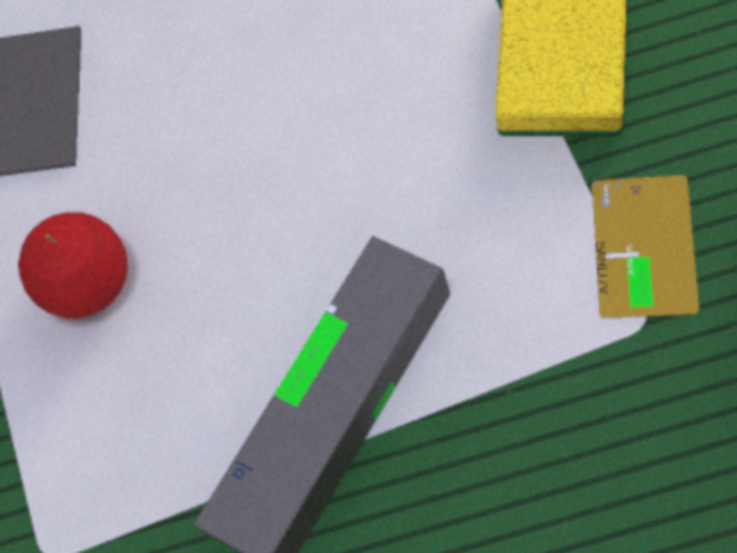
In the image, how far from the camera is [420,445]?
28.29 inches

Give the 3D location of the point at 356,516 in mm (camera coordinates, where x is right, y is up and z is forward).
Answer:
(-6, -129, 708)

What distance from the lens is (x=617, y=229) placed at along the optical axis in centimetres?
75.0

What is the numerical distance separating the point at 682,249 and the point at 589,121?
3.61 inches

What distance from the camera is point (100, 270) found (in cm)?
74.5

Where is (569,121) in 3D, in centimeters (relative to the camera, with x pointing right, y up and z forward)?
(11.6, 9.0, 76.4)

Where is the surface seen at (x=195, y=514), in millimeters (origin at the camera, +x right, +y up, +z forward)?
(-95, -131, 724)

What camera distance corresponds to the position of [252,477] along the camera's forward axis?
0.687 metres

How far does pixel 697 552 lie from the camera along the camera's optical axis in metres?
0.671

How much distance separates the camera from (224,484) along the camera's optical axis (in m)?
0.688

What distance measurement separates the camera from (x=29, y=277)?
29.37 inches

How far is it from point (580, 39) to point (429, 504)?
28.6 cm

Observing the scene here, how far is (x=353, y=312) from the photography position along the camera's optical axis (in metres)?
0.716

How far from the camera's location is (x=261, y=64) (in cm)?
83.9
